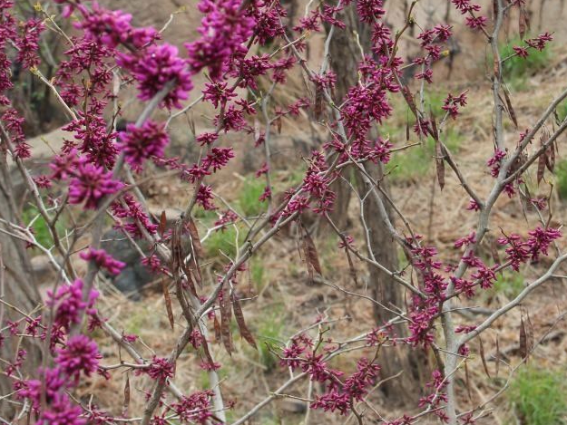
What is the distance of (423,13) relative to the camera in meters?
6.83

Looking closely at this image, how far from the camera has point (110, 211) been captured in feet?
7.73

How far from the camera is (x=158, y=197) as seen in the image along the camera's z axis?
6.13m

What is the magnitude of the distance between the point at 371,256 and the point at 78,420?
5.63 ft

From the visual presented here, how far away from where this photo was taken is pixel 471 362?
169 inches

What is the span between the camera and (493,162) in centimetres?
243

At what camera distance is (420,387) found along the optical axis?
4.19 meters

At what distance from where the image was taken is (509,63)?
6.63m

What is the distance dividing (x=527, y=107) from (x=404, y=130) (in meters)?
0.97

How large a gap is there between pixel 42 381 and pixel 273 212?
89cm

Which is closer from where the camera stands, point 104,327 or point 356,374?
point 104,327

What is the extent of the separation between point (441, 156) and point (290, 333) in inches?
96.5

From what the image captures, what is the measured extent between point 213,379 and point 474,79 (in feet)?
16.6

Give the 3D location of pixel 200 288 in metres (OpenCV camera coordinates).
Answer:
(-0.23, 0.21, 2.31)

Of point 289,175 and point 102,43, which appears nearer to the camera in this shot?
point 102,43

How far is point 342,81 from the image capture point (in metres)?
4.38

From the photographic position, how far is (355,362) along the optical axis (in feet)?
14.0

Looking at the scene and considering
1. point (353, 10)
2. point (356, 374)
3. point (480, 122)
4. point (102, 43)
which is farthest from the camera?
point (480, 122)

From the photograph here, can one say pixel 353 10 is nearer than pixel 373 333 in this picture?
No

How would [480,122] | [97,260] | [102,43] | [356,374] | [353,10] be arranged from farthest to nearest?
[480,122] > [353,10] > [356,374] > [102,43] > [97,260]

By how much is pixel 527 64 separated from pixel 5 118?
206 inches

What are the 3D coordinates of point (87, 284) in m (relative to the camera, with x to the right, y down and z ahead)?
(-0.25, 0.09, 1.06)

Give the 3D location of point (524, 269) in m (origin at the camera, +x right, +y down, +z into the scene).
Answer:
(1.46, 0.34, 4.89)
